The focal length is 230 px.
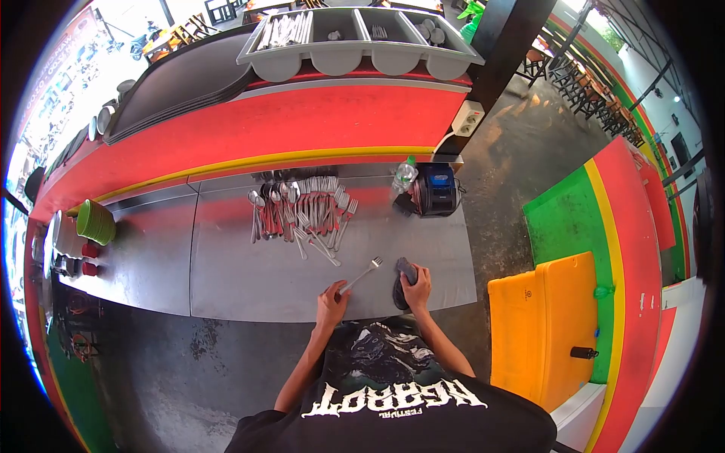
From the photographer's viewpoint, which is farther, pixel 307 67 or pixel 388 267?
pixel 388 267

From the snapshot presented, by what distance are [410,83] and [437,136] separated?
0.804 ft

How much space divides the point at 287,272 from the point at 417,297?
399 millimetres

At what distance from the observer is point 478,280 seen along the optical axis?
1.54m

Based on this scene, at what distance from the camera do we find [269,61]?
0.33 m

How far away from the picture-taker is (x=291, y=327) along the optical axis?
1260 millimetres

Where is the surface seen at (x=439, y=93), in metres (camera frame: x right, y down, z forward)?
(0.200, -0.337, 0.488)

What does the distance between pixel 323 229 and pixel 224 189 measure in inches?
16.30

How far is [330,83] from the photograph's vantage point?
0.44 m

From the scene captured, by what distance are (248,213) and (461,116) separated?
2.370ft

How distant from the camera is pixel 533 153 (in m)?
1.90

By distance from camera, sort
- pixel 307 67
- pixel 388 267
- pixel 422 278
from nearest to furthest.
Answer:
pixel 307 67
pixel 422 278
pixel 388 267

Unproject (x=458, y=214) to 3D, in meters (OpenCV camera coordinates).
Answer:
(0.351, -0.044, 0.774)

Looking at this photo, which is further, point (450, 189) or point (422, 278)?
point (450, 189)

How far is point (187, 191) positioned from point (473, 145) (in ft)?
7.10

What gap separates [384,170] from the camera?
0.85 metres

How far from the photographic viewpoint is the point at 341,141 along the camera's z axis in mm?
672

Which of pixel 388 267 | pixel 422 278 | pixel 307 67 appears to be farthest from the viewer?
pixel 388 267

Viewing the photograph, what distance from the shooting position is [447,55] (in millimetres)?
347

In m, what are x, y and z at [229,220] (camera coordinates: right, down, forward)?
(-0.457, -0.024, 0.716)

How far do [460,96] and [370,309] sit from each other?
2.106ft

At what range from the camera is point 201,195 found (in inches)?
29.34
